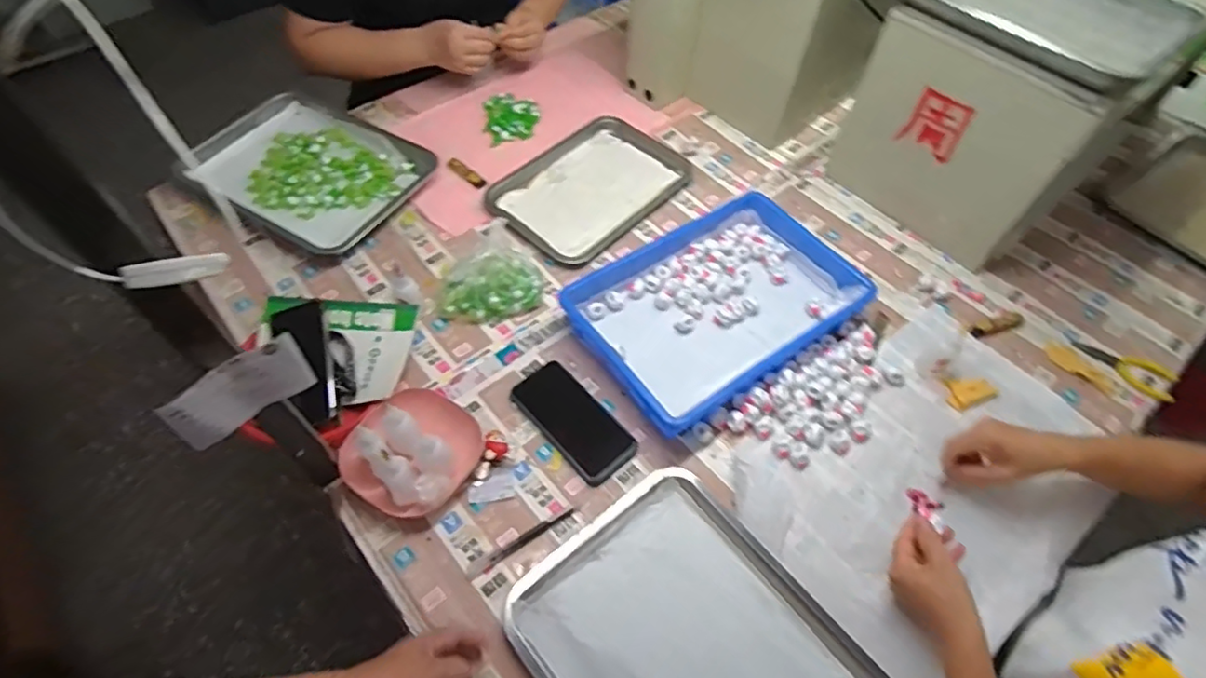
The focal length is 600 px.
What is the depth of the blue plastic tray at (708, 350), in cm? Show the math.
Edges: (609, 372), (814, 234)
Actual size across the view: about 33.1 cm
Size in the image = sqrt((814 - 609)^2 + (372 - 234)^2) = 247 px
Depth = focal length * actual size / size in the image = 600 * 33.1 / 247 = 80.4 cm
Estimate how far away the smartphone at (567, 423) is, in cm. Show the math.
Edges: (530, 373), (619, 470)
Actual size across the view: about 16.1 cm
Size in the image = sqrt((619 - 530)^2 + (470 - 373)^2) = 132 px
Depth = focal length * actual size / size in the image = 600 * 16.1 / 132 = 73.2 cm
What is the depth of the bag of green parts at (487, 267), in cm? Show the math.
Edges: (441, 315), (525, 250)
Actual size across the view: about 14.8 cm
Size in the image = sqrt((525 - 441)^2 + (315 - 250)^2) = 106 px
Depth = focal length * actual size / size in the image = 600 * 14.8 / 106 = 83.8 cm
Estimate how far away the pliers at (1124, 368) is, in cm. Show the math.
Edges: (1071, 342), (1170, 392)
Actual size across the view: about 14.9 cm
Size in the image = sqrt((1170 - 1071)^2 + (392 - 342)^2) = 111 px
Depth = focal length * actual size / size in the image = 600 * 14.9 / 111 = 80.5 cm
